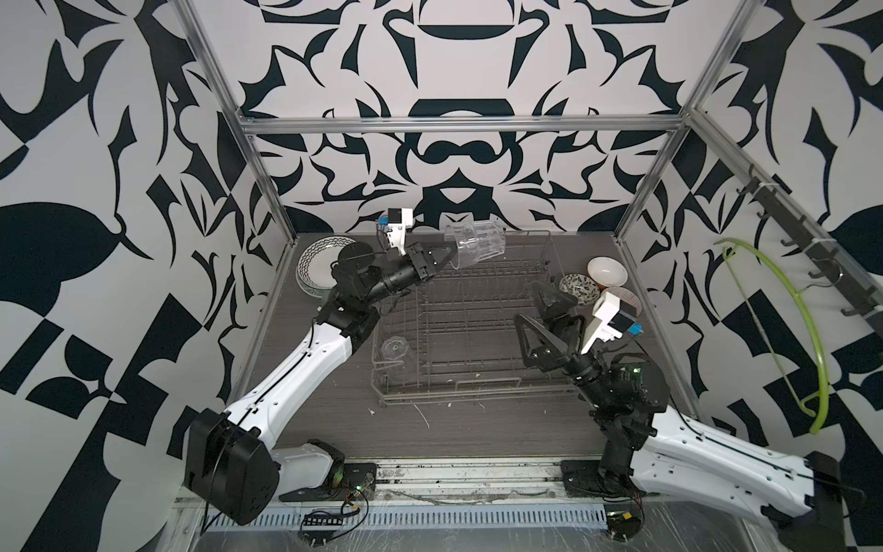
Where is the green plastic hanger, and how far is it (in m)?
(737, 241), 0.761 m
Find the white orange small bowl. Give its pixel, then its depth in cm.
(602, 269), 109.0 cm
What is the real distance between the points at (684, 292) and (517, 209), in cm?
54.6
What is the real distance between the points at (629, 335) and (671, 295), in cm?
68.6
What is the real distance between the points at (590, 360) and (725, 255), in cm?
54.8
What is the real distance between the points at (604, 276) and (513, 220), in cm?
35.6
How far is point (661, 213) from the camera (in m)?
1.06
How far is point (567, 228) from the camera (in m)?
1.27
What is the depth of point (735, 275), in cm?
77.8
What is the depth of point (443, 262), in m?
0.64
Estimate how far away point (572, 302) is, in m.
0.55
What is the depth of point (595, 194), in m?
1.16
